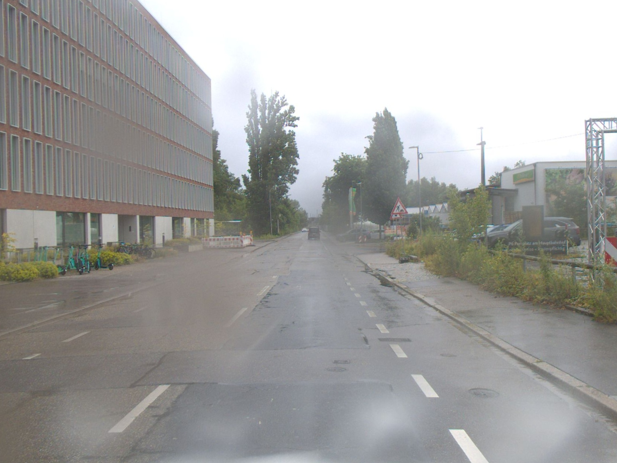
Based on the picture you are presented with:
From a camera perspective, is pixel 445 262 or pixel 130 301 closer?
pixel 130 301

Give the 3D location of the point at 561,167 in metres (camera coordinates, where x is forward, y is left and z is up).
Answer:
(71.60, -28.65, 6.93)

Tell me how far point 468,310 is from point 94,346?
726cm

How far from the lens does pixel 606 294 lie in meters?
10.7

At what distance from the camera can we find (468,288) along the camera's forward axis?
1707 cm

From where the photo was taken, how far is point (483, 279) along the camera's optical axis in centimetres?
1601

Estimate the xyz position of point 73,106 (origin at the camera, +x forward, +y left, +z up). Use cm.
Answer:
(4356, 1572, 797)

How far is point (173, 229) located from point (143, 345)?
60.5m

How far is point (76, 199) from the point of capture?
43668 millimetres

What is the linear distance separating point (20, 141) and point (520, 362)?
34710 mm

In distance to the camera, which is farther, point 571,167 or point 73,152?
point 571,167

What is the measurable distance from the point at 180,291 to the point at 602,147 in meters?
12.5

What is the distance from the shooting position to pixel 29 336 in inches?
452

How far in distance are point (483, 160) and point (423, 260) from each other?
23.2 feet

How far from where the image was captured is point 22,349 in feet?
33.2

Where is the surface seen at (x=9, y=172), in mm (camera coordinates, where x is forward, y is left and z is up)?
(35230, 16091, 3052)

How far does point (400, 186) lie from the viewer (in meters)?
72.3

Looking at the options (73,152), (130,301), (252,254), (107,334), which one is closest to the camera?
(107,334)

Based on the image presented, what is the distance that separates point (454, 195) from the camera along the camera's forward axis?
2309 centimetres

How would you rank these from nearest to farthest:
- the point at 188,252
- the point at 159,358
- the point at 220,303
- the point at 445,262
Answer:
the point at 159,358 < the point at 220,303 < the point at 445,262 < the point at 188,252

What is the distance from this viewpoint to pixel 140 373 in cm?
769

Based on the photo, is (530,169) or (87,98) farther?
(530,169)

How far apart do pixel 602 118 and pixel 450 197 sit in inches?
405
